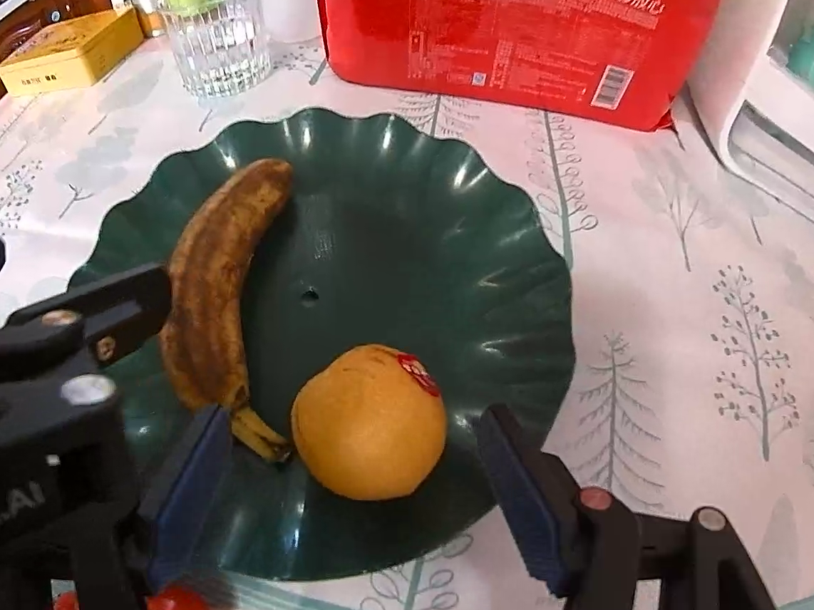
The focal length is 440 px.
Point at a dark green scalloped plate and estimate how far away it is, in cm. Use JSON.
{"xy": [398, 244], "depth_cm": 21.8}
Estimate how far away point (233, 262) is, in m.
0.184
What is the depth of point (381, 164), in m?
0.240
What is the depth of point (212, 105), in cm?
30.8
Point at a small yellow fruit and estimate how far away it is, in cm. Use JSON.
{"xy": [371, 420], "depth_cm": 13.0}
